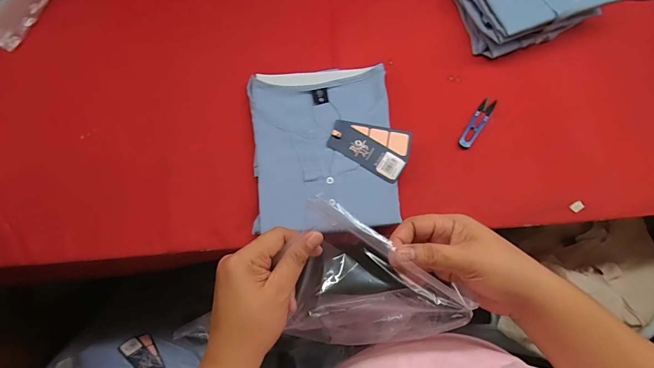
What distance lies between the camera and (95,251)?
1.766ft

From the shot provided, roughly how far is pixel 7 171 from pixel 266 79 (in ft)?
1.473

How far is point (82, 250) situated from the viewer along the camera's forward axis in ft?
1.782

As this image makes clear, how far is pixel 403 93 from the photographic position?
60.7cm

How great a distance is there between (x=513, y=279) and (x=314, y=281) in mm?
178

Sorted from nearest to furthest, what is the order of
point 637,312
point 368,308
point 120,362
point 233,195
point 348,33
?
point 368,308, point 233,195, point 348,33, point 637,312, point 120,362

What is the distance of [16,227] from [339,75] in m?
0.562

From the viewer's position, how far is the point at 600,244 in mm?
730

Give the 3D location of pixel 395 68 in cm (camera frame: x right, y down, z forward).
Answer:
(11.7, -19.8, 61.1)

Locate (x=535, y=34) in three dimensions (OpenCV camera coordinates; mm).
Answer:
(337, -243, 579)

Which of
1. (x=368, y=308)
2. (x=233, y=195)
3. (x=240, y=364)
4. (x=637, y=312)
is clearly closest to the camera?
(x=240, y=364)

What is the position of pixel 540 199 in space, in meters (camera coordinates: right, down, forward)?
(0.339, 0.025, 0.568)

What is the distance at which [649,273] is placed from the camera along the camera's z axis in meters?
0.741

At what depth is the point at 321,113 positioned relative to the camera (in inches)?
22.14

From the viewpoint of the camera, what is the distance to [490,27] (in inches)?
22.38

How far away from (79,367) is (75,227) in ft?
1.325

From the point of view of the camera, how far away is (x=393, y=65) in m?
0.611

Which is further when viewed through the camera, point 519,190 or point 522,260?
point 519,190

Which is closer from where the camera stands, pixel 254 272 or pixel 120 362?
pixel 254 272

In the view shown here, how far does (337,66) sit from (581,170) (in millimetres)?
433

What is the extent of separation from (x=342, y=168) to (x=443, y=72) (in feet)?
0.824

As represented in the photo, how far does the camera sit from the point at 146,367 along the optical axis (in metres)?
0.773

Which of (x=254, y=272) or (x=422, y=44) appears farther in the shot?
(x=422, y=44)
